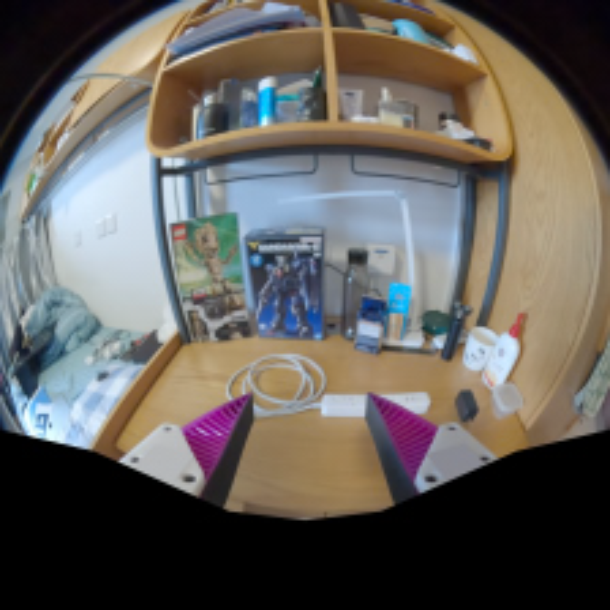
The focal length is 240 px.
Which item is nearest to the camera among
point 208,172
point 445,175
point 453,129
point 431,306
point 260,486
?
point 260,486

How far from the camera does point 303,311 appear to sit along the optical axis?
2.081 ft

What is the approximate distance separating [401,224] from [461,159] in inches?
11.85

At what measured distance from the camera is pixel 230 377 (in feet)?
1.804

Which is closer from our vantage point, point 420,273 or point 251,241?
point 251,241

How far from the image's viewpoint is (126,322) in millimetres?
987

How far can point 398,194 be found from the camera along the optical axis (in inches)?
19.92

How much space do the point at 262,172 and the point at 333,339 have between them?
54.2 cm

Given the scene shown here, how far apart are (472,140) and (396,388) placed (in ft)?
1.991

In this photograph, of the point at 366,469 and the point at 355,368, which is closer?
the point at 366,469

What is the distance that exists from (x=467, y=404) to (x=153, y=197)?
2.864 ft

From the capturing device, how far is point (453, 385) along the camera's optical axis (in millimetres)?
474

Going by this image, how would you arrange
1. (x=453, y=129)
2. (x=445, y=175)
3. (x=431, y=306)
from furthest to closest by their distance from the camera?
1. (x=431, y=306)
2. (x=445, y=175)
3. (x=453, y=129)

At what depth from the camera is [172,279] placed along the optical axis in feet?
1.928

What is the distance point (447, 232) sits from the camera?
65.9 cm

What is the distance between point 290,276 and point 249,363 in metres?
0.248

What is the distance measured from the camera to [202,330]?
2.182ft

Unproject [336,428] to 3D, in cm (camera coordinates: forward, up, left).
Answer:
(41.2, -24.0, -5.9)

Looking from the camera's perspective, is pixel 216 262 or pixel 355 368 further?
pixel 216 262

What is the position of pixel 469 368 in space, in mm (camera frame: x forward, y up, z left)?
(510, -174, -442)

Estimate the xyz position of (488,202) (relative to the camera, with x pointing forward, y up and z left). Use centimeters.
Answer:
(48.2, 29.4, -53.1)

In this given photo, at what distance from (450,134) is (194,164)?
0.670m

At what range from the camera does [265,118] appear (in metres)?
0.356
